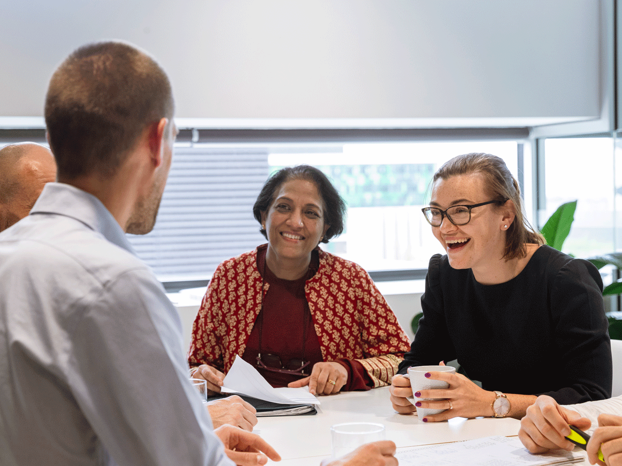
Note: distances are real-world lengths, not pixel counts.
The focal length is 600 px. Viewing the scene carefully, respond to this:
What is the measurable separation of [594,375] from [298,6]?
222 cm

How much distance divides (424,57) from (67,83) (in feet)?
8.80

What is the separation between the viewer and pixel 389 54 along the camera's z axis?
124 inches

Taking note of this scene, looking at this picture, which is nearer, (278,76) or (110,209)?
(110,209)

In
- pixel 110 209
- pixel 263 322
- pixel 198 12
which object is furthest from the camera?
pixel 198 12

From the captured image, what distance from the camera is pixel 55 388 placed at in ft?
2.26

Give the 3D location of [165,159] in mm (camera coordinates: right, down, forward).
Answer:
(-217, -109, 895)

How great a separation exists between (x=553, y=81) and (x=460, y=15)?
26.0 inches

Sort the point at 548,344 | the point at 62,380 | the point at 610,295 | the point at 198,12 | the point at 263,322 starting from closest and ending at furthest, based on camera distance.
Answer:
1. the point at 62,380
2. the point at 548,344
3. the point at 263,322
4. the point at 198,12
5. the point at 610,295

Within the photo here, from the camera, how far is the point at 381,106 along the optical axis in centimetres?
315

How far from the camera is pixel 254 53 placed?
117 inches

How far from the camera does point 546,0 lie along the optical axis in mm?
3385

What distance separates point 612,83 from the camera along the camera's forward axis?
11.3ft

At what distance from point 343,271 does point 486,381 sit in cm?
72

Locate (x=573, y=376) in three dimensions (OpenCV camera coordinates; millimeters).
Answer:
(696, 382, 1626)

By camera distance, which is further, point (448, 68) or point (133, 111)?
point (448, 68)

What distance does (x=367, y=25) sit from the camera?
10.2 ft

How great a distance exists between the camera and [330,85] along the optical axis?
10.1 feet

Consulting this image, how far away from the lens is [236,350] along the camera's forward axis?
2.21 meters

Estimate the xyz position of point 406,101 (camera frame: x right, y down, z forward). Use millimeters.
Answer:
(498, -689, 3186)

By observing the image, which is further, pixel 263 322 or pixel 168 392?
pixel 263 322

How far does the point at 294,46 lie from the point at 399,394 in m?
2.00

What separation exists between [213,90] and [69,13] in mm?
740
